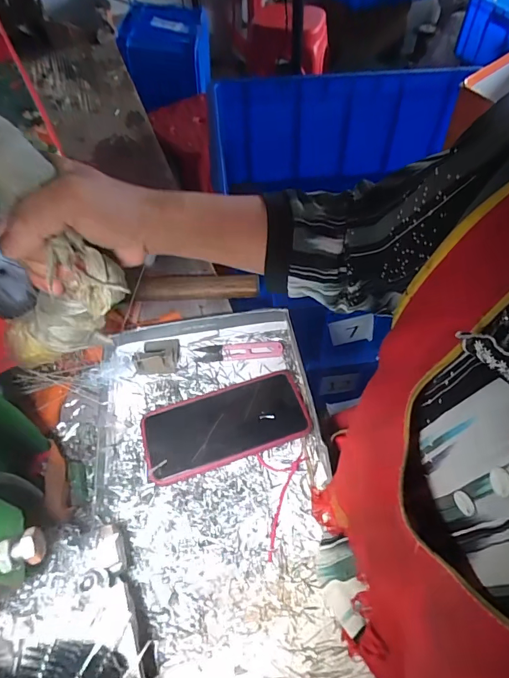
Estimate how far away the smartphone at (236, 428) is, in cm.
42.0
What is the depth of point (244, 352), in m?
0.481
